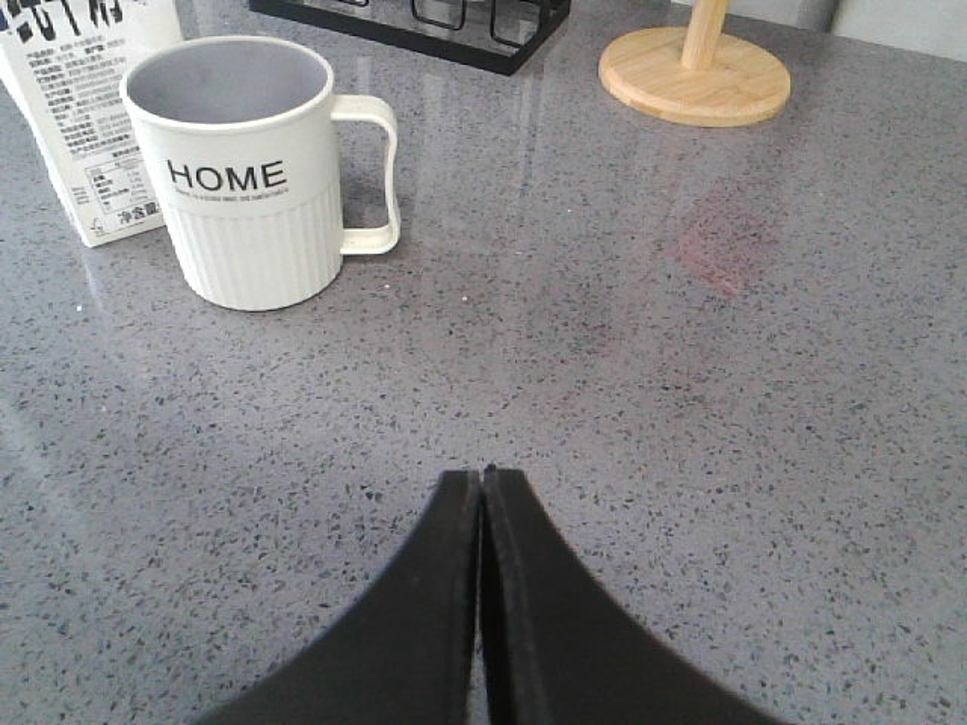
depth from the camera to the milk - 32.5 centimetres
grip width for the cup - 10.4 centimetres
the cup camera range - 29.3 centimetres
